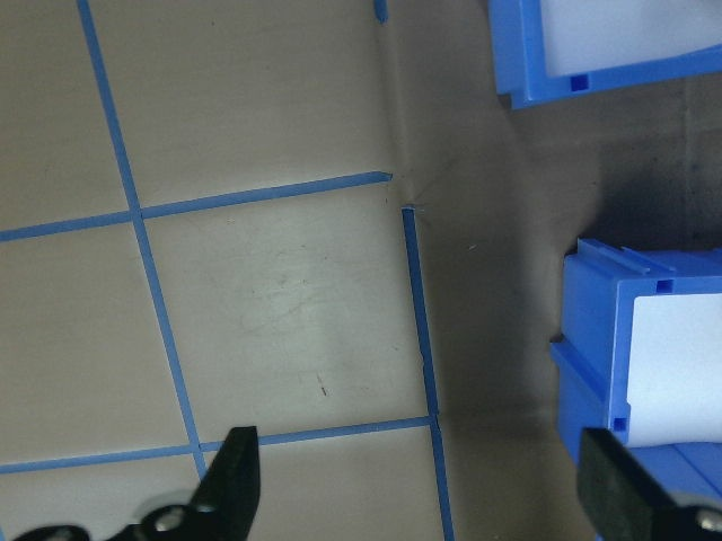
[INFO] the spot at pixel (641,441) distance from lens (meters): 0.48
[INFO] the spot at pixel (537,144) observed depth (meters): 0.44
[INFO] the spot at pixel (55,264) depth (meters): 0.48
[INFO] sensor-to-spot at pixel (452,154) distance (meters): 0.45
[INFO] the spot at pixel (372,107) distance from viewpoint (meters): 0.44
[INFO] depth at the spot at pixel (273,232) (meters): 0.47
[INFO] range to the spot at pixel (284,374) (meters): 0.50
